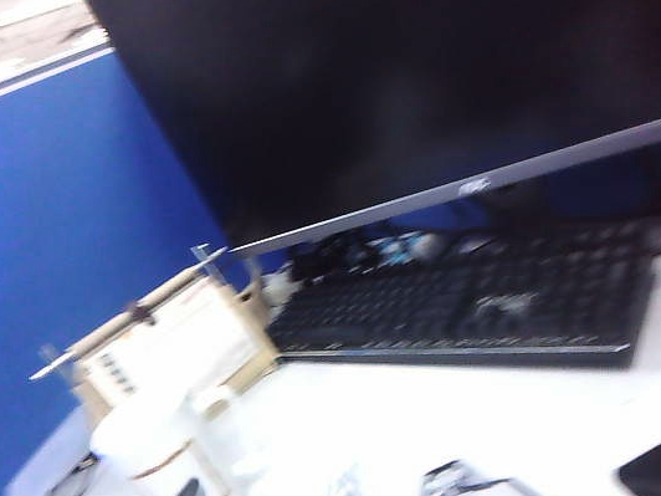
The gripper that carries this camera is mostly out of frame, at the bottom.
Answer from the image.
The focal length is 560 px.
Q: how far forward must the claw go to be level with the white ceramic cup located at column 157, row 459
Round it.
A: 23 cm
Q: The white ceramic cup located at column 157, row 459 - right of the hand or not?
A: no
